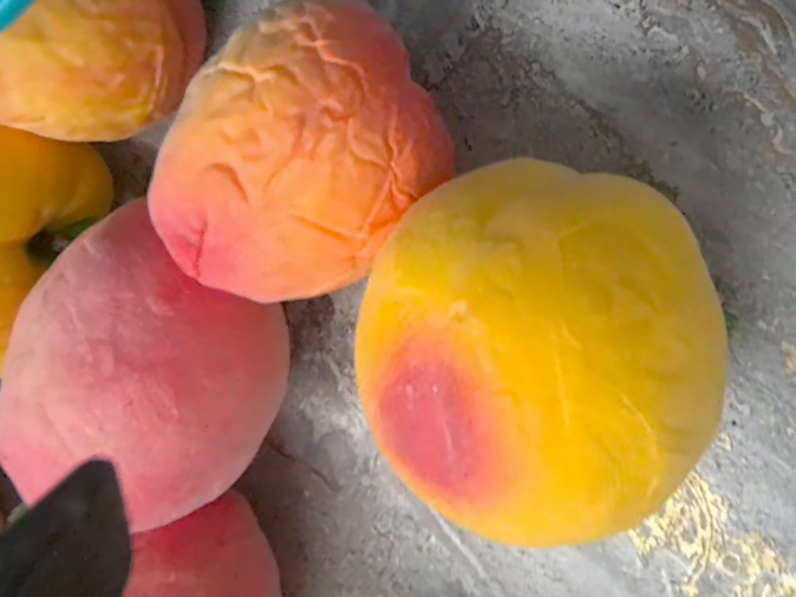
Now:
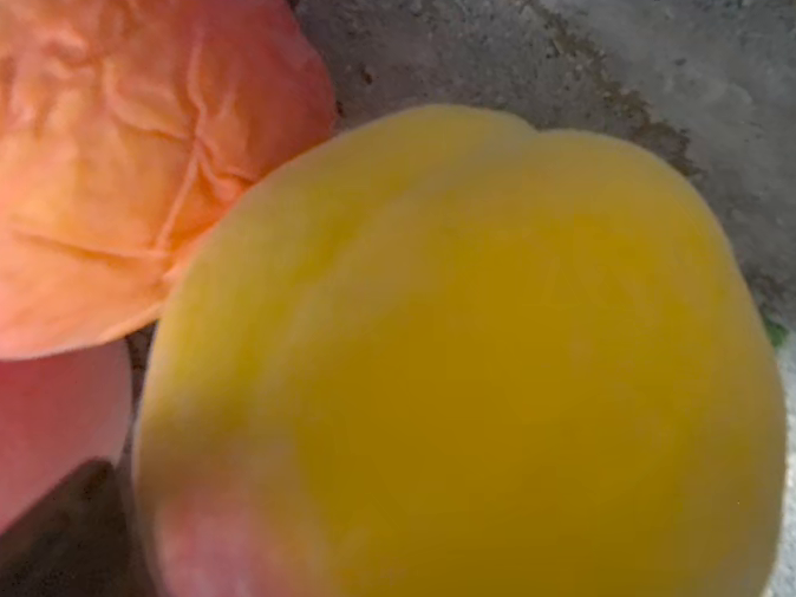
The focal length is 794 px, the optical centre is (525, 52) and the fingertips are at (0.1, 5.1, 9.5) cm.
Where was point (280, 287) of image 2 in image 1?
[456, 245]
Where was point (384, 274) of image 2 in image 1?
[514, 231]
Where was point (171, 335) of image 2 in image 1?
[392, 266]
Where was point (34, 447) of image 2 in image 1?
[249, 370]
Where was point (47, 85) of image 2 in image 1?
[320, 130]
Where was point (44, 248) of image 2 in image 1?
[304, 225]
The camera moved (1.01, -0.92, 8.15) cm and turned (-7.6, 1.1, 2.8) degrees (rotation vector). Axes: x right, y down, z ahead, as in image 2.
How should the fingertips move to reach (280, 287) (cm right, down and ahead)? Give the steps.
Match in image 1: (456, 245)
Lens distortion: small
Without the rotation = (456, 245) rotated by (7.6, -1.1, -2.8) degrees = (449, 140)
Shift in x = 449 - 280 = 169 px
Pixels from centre = 449 - 525 = -76 px
Depth = (focal length × move right - pixels from centre × move ahead) / shift = (794 × 1.01 - (-76) × 8.15) / 169 = (801.94 - (-619.4)) / 169 = 1421.34 / 169 = 8.4 cm
Right of the camera ≈ -2.6 cm
Down from the camera ≈ 2.3 cm
From the fingertips = (right, down, depth) - fingertips = (-2.6, 2.3, 8.4) - (0.1, 5.1, 9.5) = (-2.7, -2.8, -1.1) cm
Between the fingers? no
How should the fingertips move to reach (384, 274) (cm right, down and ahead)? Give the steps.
Match in image 1: (514, 231)
Lens distortion: small
Without the rotation = (514, 231) rotated by (7.6, -1.1, -2.8) degrees = (505, 124)
Shift in y = 124 - 274 = -150 px
Pixels from centre = 124 - 52 = 72 px
Depth = (focal length × move down - pixels from centre × move ahead) / shift = (794 × (-0.92) - 72 × 8.15) / (-150) = (-730.48 - 586.8) / (-150) = -1317.28 / (-150) = 8.8 cm
Right of the camera ≈ -1.6 cm
Down from the camera ≈ 2.3 cm
From the fingertips = (right, down, depth) - fingertips = (-1.6, 2.3, 8.8) - (0.1, 5.1, 9.5) = (-1.7, -2.8, -0.7) cm
Between the fingers? no
